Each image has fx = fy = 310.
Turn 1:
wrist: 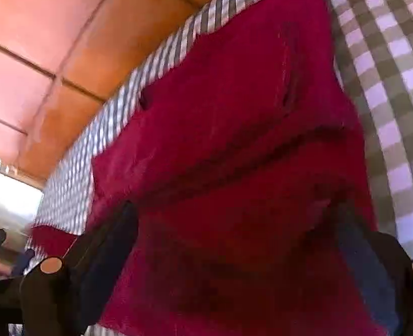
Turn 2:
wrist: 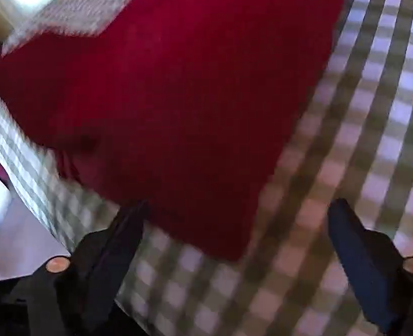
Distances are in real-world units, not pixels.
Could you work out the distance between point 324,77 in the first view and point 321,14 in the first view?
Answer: Looks like 2.4 in.
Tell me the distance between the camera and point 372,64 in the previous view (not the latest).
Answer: 6.1 in or so.
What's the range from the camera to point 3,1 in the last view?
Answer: 91.5 in from the camera.
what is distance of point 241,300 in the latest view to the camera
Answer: The depth is 7.1 in.
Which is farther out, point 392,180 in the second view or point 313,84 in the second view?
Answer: I think point 313,84 in the second view.
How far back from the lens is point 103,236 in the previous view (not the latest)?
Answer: The depth is 3.5 in.
